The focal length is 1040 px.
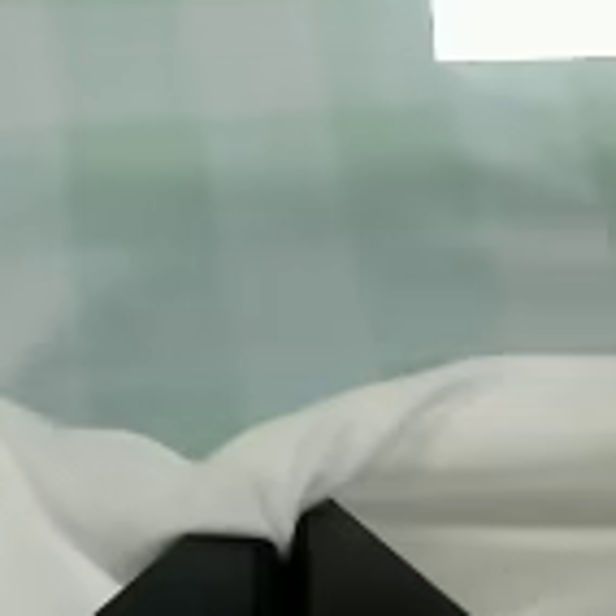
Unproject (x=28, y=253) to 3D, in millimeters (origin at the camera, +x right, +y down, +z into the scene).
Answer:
(-72, -14, 268)

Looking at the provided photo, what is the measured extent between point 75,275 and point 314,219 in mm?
65

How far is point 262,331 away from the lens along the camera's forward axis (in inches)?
10.66

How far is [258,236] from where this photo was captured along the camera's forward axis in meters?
0.28

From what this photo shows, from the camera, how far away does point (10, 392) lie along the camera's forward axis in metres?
0.26

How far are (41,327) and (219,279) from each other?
0.154ft

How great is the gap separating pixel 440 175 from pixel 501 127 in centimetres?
2.6

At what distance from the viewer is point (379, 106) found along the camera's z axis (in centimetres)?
30.1

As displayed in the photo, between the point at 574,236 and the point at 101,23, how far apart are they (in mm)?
146

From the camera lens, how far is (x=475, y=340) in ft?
0.92

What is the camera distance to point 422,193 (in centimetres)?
29.3

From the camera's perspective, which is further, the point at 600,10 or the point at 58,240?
the point at 600,10

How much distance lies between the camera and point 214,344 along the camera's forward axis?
26.7 cm

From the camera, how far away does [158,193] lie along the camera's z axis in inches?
11.04

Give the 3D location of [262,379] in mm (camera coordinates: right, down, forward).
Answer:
(-12, 18, 266)

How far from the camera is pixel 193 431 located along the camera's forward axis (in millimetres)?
260

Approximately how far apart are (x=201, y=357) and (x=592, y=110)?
141mm

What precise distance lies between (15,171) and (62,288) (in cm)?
3.6

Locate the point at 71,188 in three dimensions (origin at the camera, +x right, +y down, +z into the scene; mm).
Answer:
(-63, -32, 277)
